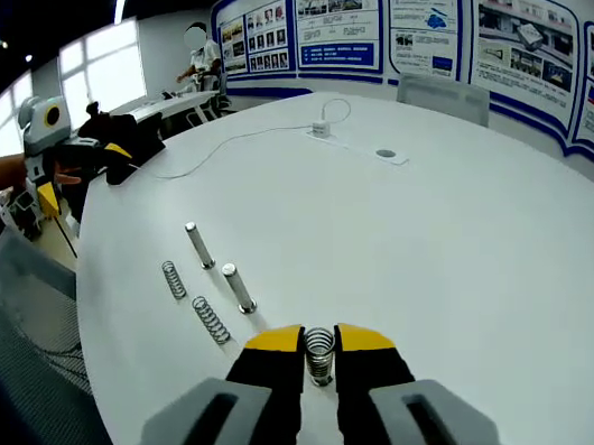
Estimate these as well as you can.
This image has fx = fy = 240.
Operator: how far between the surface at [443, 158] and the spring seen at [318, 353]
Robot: 0.47 m
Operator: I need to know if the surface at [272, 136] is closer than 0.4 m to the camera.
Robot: Nope
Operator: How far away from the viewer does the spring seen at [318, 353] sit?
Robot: 0.10 m
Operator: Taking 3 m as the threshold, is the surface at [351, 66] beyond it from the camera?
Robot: Nope
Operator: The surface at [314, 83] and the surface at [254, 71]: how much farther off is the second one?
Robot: 0.65 m
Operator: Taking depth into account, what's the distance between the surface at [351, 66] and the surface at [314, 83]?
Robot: 0.60 m
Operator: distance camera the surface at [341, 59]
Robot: 2.05 m
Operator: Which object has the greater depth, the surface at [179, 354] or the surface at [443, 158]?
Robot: The surface at [443, 158]
